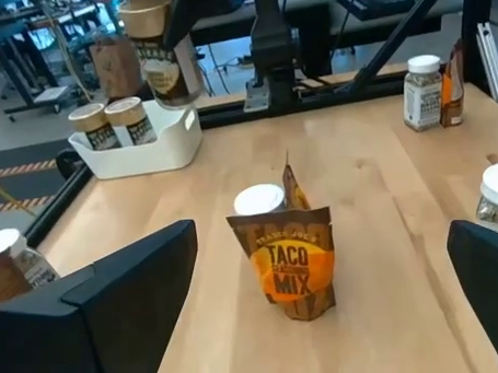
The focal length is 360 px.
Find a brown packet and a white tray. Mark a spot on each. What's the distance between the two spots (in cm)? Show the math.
Brown packet: at (453, 76), depth ~ 50.9 cm
White tray: at (166, 154), depth ~ 58.0 cm
Gap in the image plane ~ 45.1 cm
Depth gap = 58.0 - 50.9 = 7.1 cm
Straight-line distance = sqrt(gap in the image plane**2 + depth gap**2) = sqrt(45.1**2 + 7.1**2) = 45.7 cm
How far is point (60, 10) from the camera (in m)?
3.98
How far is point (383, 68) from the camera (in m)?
0.78
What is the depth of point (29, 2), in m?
3.66
